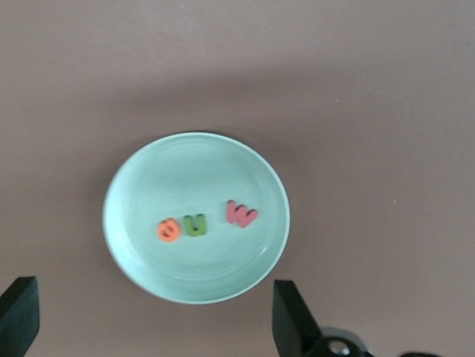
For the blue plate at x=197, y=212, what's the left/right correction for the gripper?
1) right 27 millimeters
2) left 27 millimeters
1) right 27 millimeters

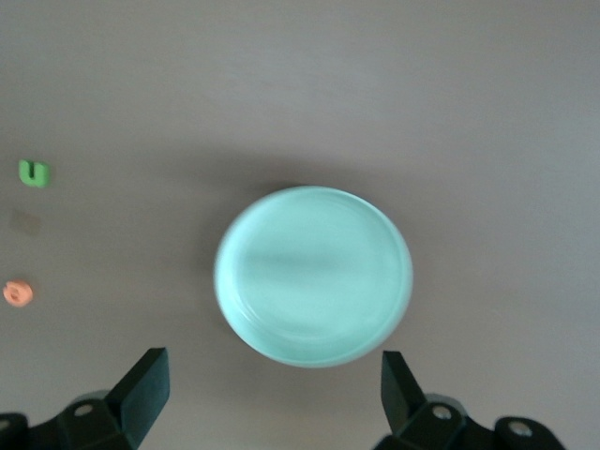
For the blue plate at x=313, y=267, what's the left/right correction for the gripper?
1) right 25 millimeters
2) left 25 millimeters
1) right 25 millimeters

